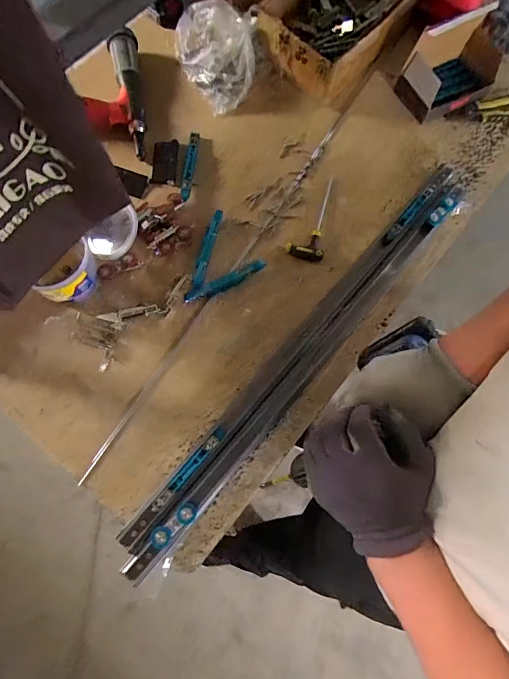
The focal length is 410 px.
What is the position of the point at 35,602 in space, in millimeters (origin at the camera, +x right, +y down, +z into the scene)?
(-770, 924, 1433)

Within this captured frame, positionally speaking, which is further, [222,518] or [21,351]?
[21,351]

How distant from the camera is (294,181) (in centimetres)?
84.1

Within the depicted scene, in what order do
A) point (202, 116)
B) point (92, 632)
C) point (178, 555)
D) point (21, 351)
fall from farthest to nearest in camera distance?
point (92, 632)
point (202, 116)
point (21, 351)
point (178, 555)

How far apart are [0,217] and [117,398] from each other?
0.32 metres

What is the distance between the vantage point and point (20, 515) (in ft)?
4.99

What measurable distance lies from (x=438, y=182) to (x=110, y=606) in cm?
150.8

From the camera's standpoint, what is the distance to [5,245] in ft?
1.86

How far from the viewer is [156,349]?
731 mm

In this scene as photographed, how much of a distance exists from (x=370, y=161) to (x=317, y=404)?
1.739 feet

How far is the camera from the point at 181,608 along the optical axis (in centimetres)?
132.9

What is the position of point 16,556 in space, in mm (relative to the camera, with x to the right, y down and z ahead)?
(-862, 784, 1476)

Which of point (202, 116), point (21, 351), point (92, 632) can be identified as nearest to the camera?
point (21, 351)

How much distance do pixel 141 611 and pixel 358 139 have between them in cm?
149.6

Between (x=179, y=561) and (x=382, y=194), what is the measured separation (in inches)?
30.79

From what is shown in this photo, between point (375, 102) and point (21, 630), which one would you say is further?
point (21, 630)

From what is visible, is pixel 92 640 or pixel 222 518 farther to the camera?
pixel 92 640

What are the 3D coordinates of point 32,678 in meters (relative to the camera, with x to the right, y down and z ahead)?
(-0.716, 1.091, 1.314)

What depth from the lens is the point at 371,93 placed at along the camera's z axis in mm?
898

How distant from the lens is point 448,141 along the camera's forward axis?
2.924 ft

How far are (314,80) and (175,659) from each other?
1688mm

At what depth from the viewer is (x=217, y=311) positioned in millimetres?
756

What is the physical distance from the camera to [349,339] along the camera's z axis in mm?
752
